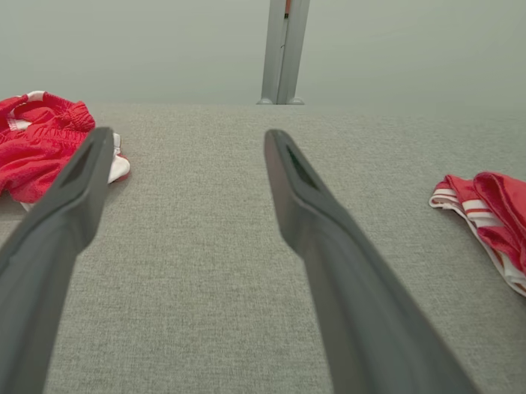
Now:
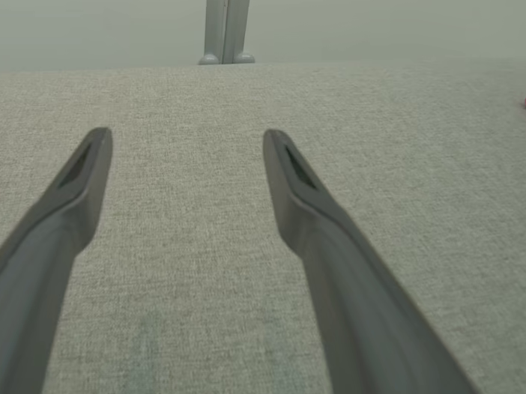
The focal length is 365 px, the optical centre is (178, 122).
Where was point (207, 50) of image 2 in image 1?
[264, 95]
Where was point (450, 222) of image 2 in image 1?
[426, 204]
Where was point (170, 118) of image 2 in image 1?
[243, 136]
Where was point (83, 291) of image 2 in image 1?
[201, 218]
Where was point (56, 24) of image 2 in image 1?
[145, 69]
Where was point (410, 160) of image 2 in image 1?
[407, 169]
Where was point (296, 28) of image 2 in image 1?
[341, 79]
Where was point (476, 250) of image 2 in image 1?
[439, 218]
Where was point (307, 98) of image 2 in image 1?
[340, 129]
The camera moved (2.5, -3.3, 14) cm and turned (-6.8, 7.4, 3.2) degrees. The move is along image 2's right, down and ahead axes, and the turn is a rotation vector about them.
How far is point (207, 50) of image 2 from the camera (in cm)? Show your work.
Match in image 1: (264, 95)
Lens distortion: small
Corrected for the turn = (264, 95) rotated by (6.8, -7.4, -3.2) degrees = (214, 48)
Disparity in x = 214 - 207 = 7 px, too small to triangulate
Estimated depth ≈ 67.5 cm
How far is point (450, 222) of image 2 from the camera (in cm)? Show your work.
Match in image 1: (426, 204)
Lens distortion: too large to triangulate
Estimated depth ≈ 18.8 cm
